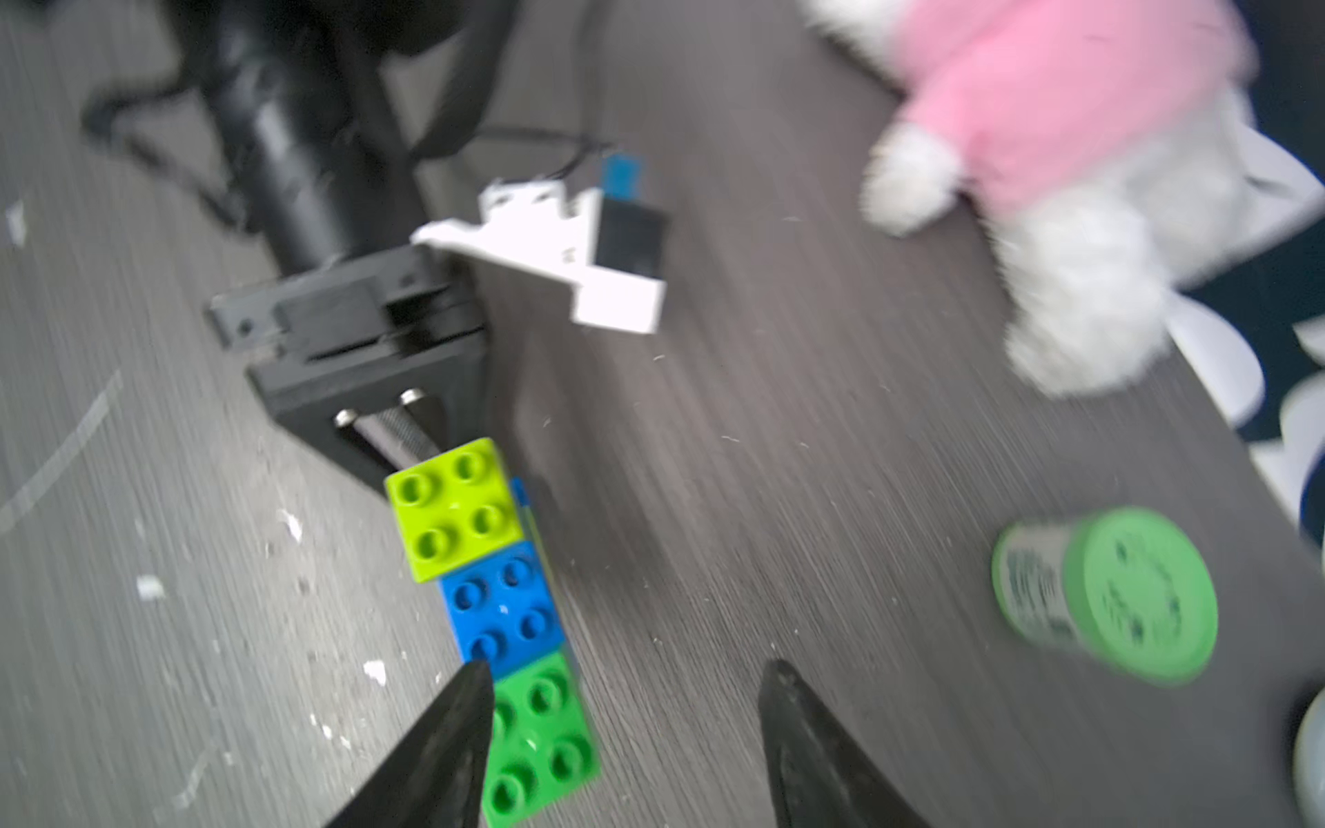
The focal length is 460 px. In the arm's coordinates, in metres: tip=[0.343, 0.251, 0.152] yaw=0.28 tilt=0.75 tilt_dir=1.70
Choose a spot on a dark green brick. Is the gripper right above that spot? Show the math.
Dark green brick: at (546, 722)
Spot straight below the gripper: (603, 608)
Gap right in the image ≈ -0.020 m
Gap up in the image ≈ -0.018 m
Image right, in the arm's axes = (cos(yaw), sin(yaw)) = (cos(0.28), sin(0.28)) = (0.961, 0.276)
Image up, in the arm's axes = (-sin(yaw), cos(yaw)) = (-0.276, 0.961)
Move = gap right × image right + gap up × image up = -0.020 × (0.961, 0.276) + (-0.018) × (-0.276, 0.961) = (-0.014, -0.023) m
New position = tip + move = (0.343, 0.251) + (-0.014, -0.023) = (0.329, 0.228) m
Length of the move = √((-0.014)² + (-0.023)²) = 0.027 m
Lined up (within 0.02 m)? 0.027 ≥ 0.02, so no
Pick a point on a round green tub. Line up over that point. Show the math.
Round green tub: at (1119, 595)
Spot straight below the gripper: (603, 608)
Gap right in the image ≈ 0.228 m
Gap up in the image ≈ 0.009 m
Image right, in the arm's axes = (cos(yaw), sin(yaw)) = (cos(0.28), sin(0.28)) = (0.961, 0.276)
Image up, in the arm's axes = (-sin(yaw), cos(yaw)) = (-0.276, 0.961)
Move = gap right × image right + gap up × image up = 0.228 × (0.961, 0.276) + 0.009 × (-0.276, 0.961) = (0.217, 0.072) m
New position = tip + move = (0.343, 0.251) + (0.217, 0.072) = (0.560, 0.323) m
Length of the move = √(0.217² + 0.072²) = 0.229 m
Lined up before the move (within 0.02 m)? 0.229 ≥ 0.02, so no
